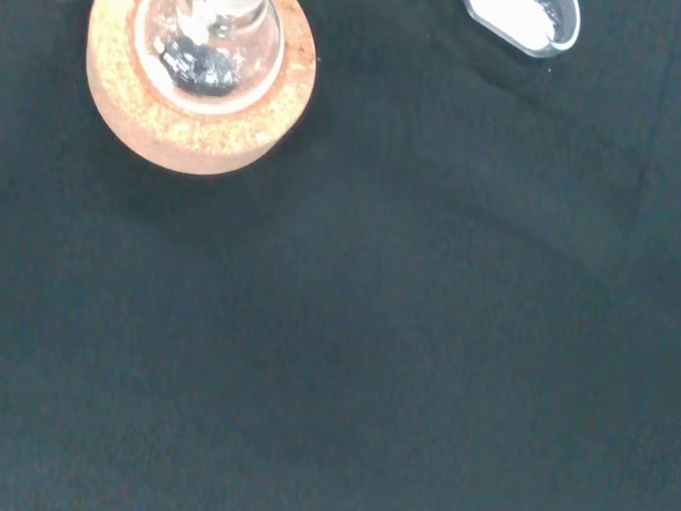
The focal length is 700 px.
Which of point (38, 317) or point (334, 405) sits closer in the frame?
point (38, 317)

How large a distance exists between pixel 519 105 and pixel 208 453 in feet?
0.679

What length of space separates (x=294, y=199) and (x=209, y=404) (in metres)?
0.086

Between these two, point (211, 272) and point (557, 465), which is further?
point (557, 465)

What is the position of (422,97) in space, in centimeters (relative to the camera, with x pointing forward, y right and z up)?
(31.2, 3.6, 7.0)

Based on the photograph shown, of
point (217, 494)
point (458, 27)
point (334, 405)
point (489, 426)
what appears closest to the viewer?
point (217, 494)

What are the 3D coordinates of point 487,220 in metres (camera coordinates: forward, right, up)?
(0.316, 0.066, 0.016)

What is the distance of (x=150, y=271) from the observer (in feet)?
0.849

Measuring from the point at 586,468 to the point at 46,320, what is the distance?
0.234 m

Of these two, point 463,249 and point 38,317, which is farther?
point 463,249

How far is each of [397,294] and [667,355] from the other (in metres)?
0.145

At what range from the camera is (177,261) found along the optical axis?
0.263 metres

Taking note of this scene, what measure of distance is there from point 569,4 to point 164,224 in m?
0.210

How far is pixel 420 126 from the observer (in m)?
0.310

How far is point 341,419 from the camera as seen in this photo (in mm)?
278

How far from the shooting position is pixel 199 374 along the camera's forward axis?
260 mm

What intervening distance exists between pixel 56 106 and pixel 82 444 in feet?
0.392

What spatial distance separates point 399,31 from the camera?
0.312 meters

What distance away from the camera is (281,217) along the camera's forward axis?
280 mm

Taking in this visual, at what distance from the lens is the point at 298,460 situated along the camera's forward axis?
0.885ft

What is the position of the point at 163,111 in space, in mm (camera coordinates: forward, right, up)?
(238, -60, 49)

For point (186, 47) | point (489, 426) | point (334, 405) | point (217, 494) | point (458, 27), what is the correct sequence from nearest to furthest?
point (186, 47), point (217, 494), point (334, 405), point (489, 426), point (458, 27)

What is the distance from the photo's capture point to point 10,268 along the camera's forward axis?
0.794ft
